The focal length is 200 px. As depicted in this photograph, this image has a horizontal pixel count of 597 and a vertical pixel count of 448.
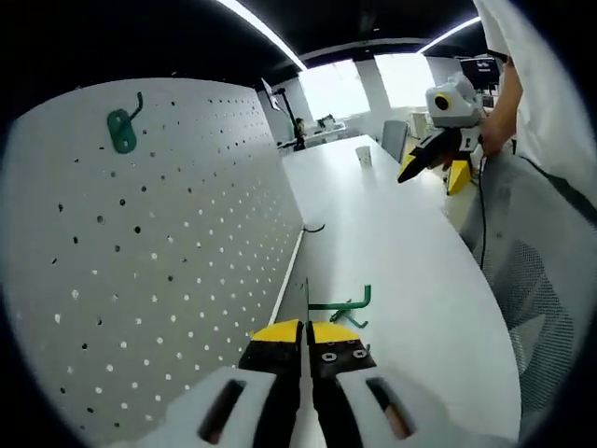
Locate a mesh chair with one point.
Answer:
[536,299]

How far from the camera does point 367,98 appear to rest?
428.1 cm

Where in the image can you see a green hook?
(341, 306)

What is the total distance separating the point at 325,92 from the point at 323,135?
232.2 centimetres

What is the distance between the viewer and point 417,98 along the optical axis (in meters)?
3.941

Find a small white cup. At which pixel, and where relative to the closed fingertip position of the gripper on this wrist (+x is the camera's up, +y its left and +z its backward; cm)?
[364, 156], offset (37.0, -28.3, -68.4)

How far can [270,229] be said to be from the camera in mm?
345

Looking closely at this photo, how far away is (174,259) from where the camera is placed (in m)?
0.152

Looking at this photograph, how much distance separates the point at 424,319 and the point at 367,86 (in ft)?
19.050

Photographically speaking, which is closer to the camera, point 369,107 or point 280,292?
point 280,292

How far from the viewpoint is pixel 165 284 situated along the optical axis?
0.136m

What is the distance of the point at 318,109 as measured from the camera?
4.559 m

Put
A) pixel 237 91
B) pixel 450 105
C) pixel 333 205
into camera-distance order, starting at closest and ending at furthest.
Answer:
pixel 450 105 → pixel 237 91 → pixel 333 205

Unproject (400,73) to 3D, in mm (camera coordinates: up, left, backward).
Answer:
(4302, -2765, -3687)

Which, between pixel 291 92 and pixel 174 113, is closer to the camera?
pixel 174 113

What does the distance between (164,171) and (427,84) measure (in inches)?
256.21

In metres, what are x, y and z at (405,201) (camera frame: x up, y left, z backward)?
(0.072, -0.279, -0.474)

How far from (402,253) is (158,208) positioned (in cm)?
36.9

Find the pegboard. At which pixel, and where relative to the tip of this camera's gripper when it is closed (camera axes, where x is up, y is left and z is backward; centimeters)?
(159,252), offset (3.0, 11.9, -1.2)

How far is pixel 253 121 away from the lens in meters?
0.335

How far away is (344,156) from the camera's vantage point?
3.621ft
